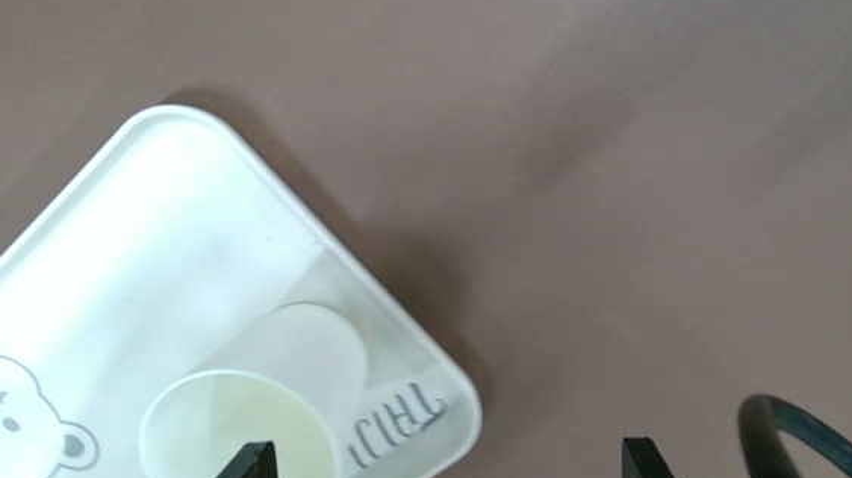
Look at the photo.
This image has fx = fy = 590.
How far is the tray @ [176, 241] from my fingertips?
188 mm
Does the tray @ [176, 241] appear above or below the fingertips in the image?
above
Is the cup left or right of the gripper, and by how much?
64 mm to the left
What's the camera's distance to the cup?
215 mm
